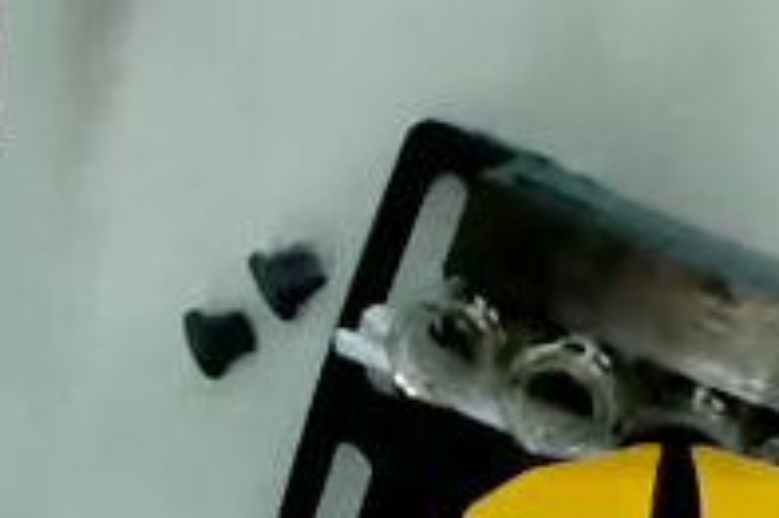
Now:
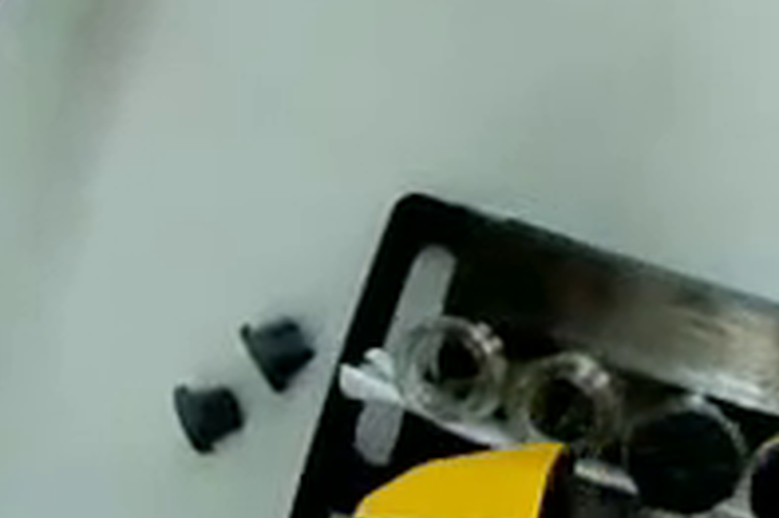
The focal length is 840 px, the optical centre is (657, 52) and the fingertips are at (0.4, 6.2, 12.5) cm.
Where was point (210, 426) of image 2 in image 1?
[220, 351]
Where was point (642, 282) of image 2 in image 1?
[657, 263]
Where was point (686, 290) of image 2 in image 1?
[704, 274]
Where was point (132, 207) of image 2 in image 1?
[146, 127]
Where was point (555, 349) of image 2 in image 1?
[556, 332]
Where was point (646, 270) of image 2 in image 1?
[667, 241]
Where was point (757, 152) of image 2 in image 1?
out of view
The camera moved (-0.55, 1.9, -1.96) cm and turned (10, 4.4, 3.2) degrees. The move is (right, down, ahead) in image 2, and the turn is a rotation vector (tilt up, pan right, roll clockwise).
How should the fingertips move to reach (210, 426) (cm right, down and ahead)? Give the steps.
Same point in image 1: (220, 351)
Lens distortion: significant, but it mostly cancels in the depth
With the camera's turn undone = (220, 351) rotated by (-10, -4.4, -3.2) degrees = (115, 579)
Parallax in y = 579 − 426 = 153 px
Pixels from centre = 579 − 52 = 527 px
Depth = (focal length × move down − pixels from centre × move ahead) ÷ parallax = (840 × 1.9 − 527 × (-1.96)) ÷ 153 = (1596 − (-1032.92)) ÷ 153 = 2628.92 ÷ 153 = 17.2 cm
Right of the camera ≈ -11.1 cm
Down from the camera ≈ 9.3 cm
Offset = (right, down, depth) − fingertips = (-11.1, 9.3, 17.2) − (0.4, 6.2, 12.5) = (-11.5, 3.1, 4.7) cm
Would closing now pinch that exact spot? no
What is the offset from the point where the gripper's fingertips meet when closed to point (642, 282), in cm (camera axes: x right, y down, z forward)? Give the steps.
Same point in image 1: (657, 263)
Lens distortion: small
With the camera's turn undone = (657, 263) rotated by (-10, -4.4, -3.2) degrees = (607, 430)
Parallax in y = 430 − 282 = 148 px
Pixels from centre = 430 − 52 = 378 px
Depth = (focal length × move down − pixels from centre × move ahead) ÷ parallax = (840 × 1.9 − 378 × (-1.96)) ÷ 148 = (1596 − (-740.88)) ÷ 148 = 2336.88 ÷ 148 = 15.8 cm
Right of the camera = (x − centre x) × depth ÷ focal length = (642 − 657) × 15.8 ÷ 840 = -0.3 cm
Down from the camera = (y − centre y) × depth ÷ focal length = (282 − 52) × 15.8 ÷ 840 = 4.3 cm
Offset = (right, down, depth) − fingertips = (-0.3, 4.3, 15.8) − (0.4, 6.2, 12.5) = (-0.7, -1.9, 3.3) cm
Would closing now pinch that exact spot? no
